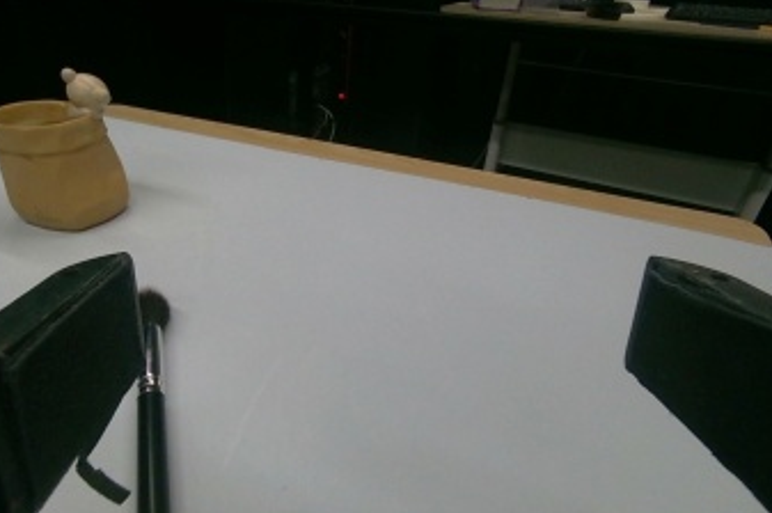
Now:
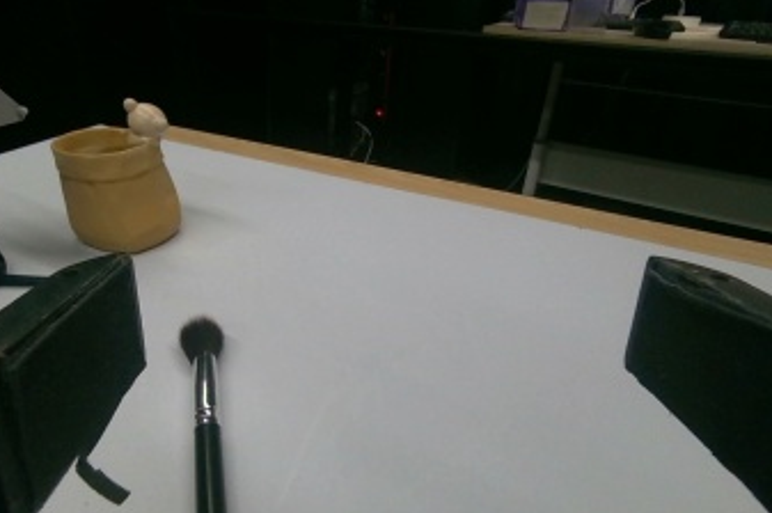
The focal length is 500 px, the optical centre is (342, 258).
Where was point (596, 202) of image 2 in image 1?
[554, 182]
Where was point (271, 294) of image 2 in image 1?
[221, 266]
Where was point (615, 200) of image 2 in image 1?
[571, 179]
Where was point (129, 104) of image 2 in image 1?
[67, 74]
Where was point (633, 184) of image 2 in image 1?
[588, 163]
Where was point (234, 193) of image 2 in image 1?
[186, 169]
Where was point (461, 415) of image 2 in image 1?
[406, 376]
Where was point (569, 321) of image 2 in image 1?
[514, 285]
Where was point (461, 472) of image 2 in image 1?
[404, 429]
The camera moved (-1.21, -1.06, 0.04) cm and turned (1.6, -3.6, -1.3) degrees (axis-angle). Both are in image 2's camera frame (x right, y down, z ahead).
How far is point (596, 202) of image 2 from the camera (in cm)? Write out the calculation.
Same point in image 1: (554, 182)
Lens distortion: small
Without the rotation = (554, 182) rotated by (-1.6, 3.6, 1.3) degrees = (593, 200)
Parallax in x = 593 - 596 = -3 px, too small to triangulate
Depth by eye ~ 162.1 cm
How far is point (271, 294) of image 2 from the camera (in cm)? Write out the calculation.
Same point in image 1: (221, 266)
Lens distortion: small
Without the rotation = (221, 266) rotated by (-1.6, 3.6, 1.3) degrees = (253, 277)
Parallax in x = 253 - 271 = -18 px
Pixels from centre = 253 - 342 = -89 px
Depth = (focal length * move right - pixels from centre * move ahead) / parallax = (500 * (-1.21) - (-89) * 0.04) / (-18) = (-605 - (-3.56)) / (-18) = -601.44 / (-18) = 33.4 cm
